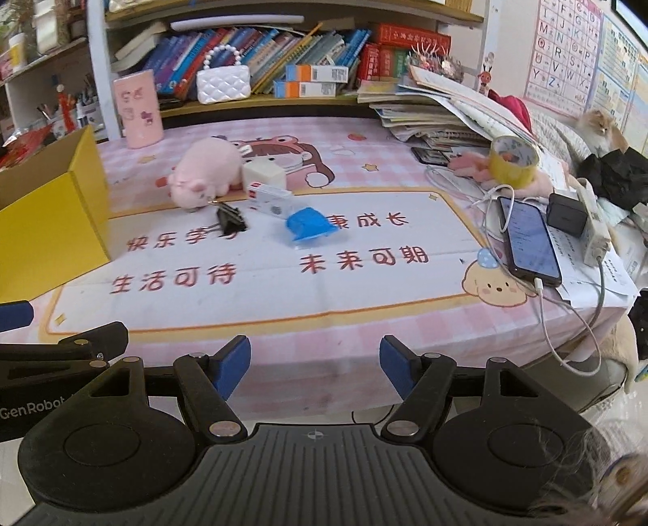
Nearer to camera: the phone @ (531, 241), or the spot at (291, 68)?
phone @ (531, 241)
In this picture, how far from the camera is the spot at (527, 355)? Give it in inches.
10.4
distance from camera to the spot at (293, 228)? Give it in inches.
12.4
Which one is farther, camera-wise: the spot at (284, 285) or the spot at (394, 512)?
spot at (284, 285)
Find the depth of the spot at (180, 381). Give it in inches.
3.0
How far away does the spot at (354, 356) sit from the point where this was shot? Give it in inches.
8.9
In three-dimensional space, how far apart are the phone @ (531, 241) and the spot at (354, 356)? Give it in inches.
11.0
